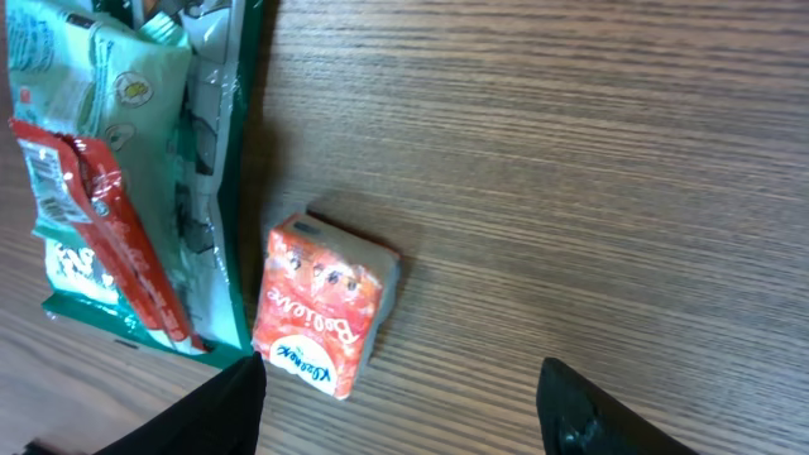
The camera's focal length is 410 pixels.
Q: What distance separates the packet at pixel (330,278) from the camera? In millimetres, please.
A: 165 millimeters.
Q: Judging by the image, how wide do you think the packet at pixel (330,278) is? In millimetres, please.
A: 54 millimeters.
